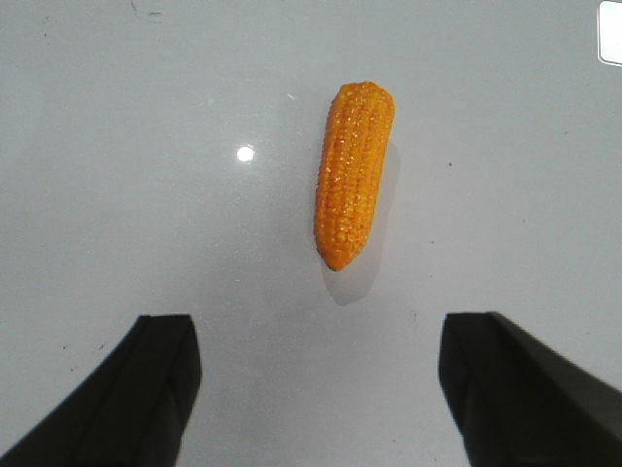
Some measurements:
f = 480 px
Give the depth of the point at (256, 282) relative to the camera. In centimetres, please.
approx. 32.4 cm
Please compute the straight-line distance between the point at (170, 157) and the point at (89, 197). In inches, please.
approx. 2.5 in
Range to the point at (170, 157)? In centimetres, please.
approx. 36.3 cm
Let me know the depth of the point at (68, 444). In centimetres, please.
approx. 7.1 cm
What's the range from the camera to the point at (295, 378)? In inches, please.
approx. 11.8 in
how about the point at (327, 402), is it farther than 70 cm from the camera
nope
